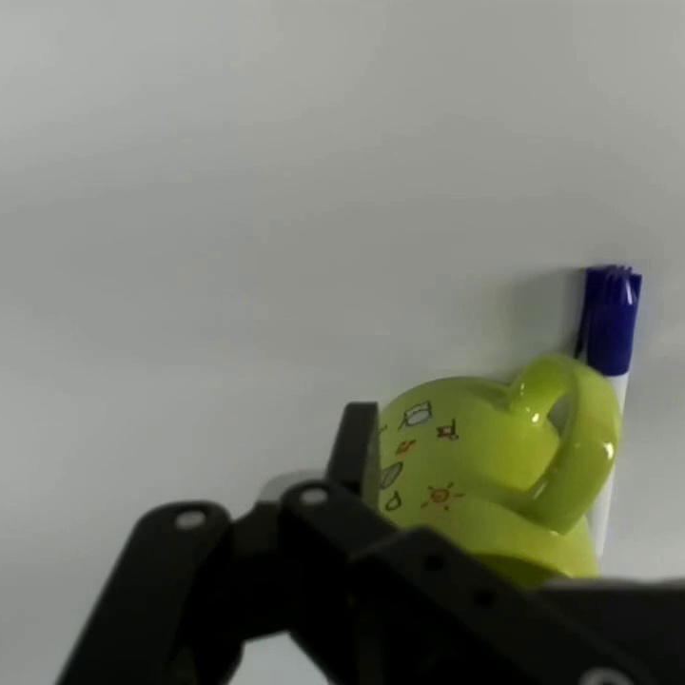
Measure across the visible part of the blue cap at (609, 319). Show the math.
Real size ≈ 1.9 cm
Edge pixels: (581, 316), (635, 323)
Size in pixels = √((635 - 581)² + (323 - 316)²) = 54 px
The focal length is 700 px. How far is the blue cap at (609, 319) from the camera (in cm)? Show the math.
Depth = focal length × real size / size in pixels = 700 × 1.9 / 54 = 24.6 cm
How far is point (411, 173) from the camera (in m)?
0.24
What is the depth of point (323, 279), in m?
0.26
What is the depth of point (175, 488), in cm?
30.0
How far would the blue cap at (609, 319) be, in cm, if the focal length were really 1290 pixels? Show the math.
Depth = focal length × real size / size in pixels = 1290 × 1.9 / 54 = 45.4 cm
